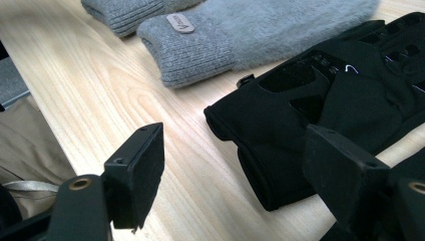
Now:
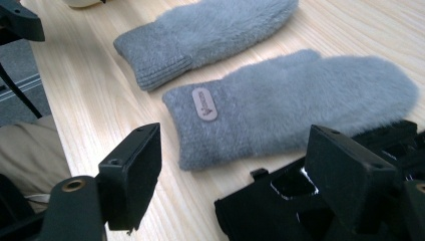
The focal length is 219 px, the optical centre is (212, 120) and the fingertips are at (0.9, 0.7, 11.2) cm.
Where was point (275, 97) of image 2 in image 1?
[248, 9]
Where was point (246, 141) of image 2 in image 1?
[226, 48]
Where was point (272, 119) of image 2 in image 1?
[249, 26]
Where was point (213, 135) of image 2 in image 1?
[192, 42]
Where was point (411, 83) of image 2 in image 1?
out of view
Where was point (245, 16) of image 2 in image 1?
out of view
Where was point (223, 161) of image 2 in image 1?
[205, 70]
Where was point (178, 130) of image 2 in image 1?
[156, 41]
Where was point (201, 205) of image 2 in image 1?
[192, 121]
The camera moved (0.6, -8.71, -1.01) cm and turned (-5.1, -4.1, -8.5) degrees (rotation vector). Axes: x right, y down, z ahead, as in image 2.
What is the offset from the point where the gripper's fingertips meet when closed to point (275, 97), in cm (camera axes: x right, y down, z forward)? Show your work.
Same point in image 1: (248, 9)
Lens distortion: small
Corrected for the turn = (248, 9) rotated by (5.1, 4.1, 8.5) degrees = (285, -11)
Parallax in y = -11 - 97 = -108 px
Pixels from centre = -11 - 120 = -131 px
Depth = (focal length * move down - pixels from centre * move ahead) / parallax = (219 * (-8.71) - (-131) * (-1.01)) / (-108) = (-1907.49 - 132.31) / (-108) = -2039.8 / (-108) = 18.9 cm
Right of the camera = (x - centre x) * depth / focal length = (275 - 212) * 18.9 / 219 = 5.4 cm
Down from the camera = (y - centre y) * depth / focal length = (97 - 120) * 18.9 / 219 = -2.0 cm
Offset = (right, down, depth) - fingertips = (5.4, -2.0, 18.9) - (0.9, 0.7, 11.2) = (4.5, -2.7, 7.7) cm
If I closed now, would that point be between the fingertips? no
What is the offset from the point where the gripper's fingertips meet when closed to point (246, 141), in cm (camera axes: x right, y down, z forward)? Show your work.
Same point in image 1: (226, 48)
Lens distortion: small
Corrected for the turn = (226, 48) rotated by (5.1, 4.1, 8.5) degrees = (255, 29)
Parallax in y = 29 - 141 = -112 px
Pixels from centre = 29 - 120 = -91 px
Depth = (focal length * move down - pixels from centre * move ahead) / parallax = (219 * (-8.71) - (-91) * (-1.01)) / (-112) = (-1907.49 - 91.91) / (-112) = -1999.4 / (-112) = 17.9 cm
Right of the camera = (x - centre x) * depth / focal length = (246 - 212) * 17.9 / 219 = 2.8 cm
Down from the camera = (y - centre y) * depth / focal length = (141 - 120) * 17.9 / 219 = 1.7 cm
Offset = (right, down, depth) - fingertips = (2.8, 1.7, 17.9) - (0.9, 0.7, 11.2) = (1.9, 1.0, 6.7) cm
If I closed now, would that point be between the fingertips? no
